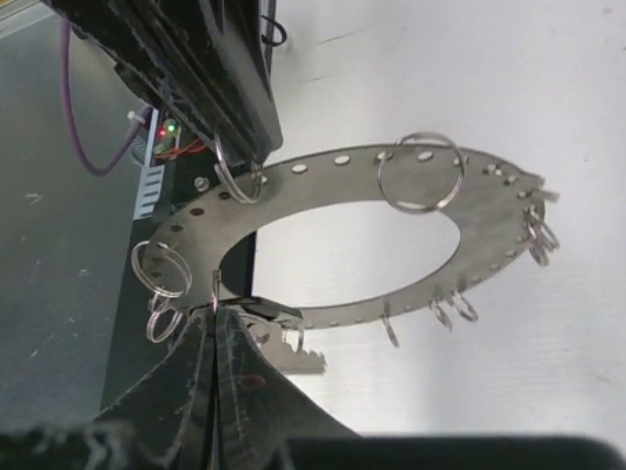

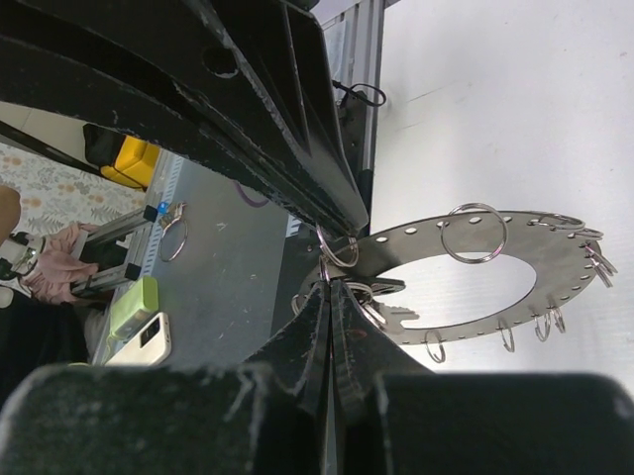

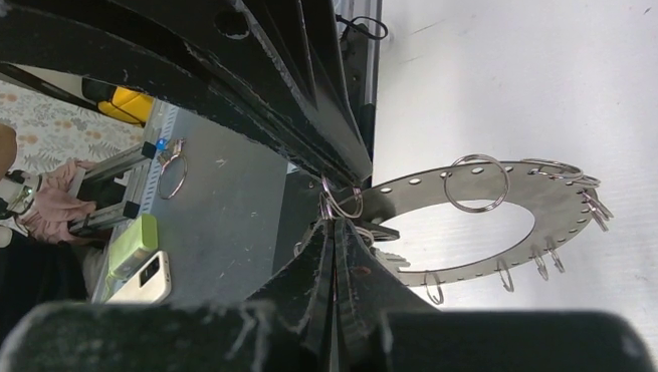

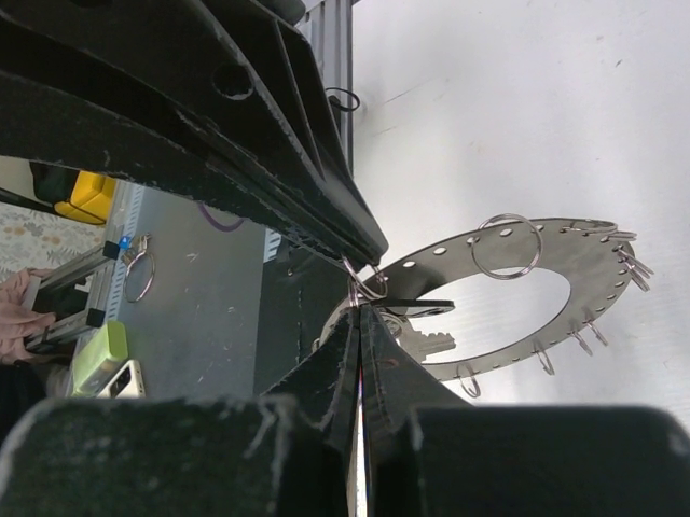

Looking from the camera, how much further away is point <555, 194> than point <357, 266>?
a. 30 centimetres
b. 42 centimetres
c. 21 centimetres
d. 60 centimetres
c
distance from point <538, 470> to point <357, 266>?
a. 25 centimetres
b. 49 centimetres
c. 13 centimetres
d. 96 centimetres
c
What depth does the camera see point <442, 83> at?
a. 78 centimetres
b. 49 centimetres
b
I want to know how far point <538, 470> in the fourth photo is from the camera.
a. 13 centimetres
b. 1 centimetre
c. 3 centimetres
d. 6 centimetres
c
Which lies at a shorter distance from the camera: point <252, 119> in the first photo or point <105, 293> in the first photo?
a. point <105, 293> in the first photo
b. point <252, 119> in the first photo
b
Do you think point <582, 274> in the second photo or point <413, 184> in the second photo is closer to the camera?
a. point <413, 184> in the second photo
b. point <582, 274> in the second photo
b
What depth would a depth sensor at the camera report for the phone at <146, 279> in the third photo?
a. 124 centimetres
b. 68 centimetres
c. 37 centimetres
b
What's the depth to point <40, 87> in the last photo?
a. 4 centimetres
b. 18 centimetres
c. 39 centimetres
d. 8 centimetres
d
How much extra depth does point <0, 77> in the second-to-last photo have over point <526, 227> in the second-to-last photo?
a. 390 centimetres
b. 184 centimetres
b
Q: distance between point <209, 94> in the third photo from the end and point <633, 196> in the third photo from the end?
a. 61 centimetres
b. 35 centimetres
b
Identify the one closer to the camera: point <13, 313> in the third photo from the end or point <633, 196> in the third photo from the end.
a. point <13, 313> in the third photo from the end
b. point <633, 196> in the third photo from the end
b
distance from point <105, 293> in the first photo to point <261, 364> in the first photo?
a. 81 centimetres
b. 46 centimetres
b
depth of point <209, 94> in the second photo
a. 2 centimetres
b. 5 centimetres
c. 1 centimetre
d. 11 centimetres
d
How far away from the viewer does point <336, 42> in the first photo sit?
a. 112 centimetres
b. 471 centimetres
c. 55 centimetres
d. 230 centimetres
c
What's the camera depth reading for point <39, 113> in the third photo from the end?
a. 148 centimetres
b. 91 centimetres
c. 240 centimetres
c
